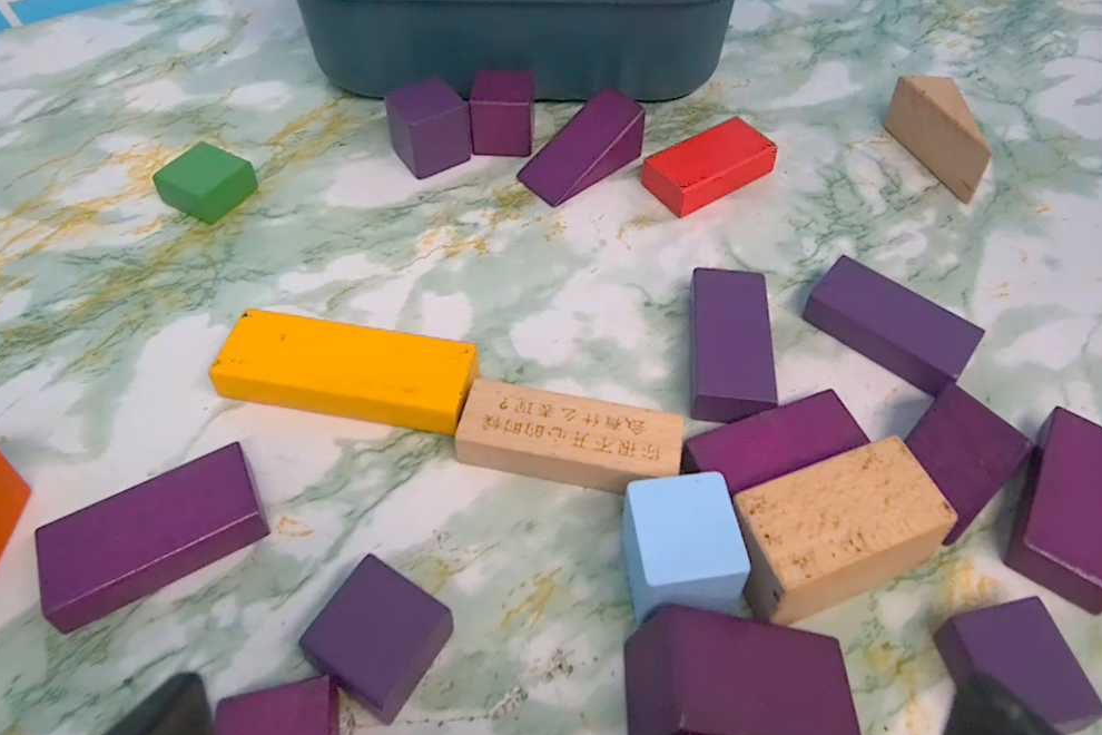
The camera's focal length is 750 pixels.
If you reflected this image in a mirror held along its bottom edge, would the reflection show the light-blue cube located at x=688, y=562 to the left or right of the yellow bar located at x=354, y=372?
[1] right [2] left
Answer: 1
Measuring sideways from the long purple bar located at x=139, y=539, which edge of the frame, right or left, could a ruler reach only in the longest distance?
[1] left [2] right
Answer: 2
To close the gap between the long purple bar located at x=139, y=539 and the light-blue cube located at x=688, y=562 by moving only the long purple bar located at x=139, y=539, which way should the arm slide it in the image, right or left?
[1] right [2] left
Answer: 1
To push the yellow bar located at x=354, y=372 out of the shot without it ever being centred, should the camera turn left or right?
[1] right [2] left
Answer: 1
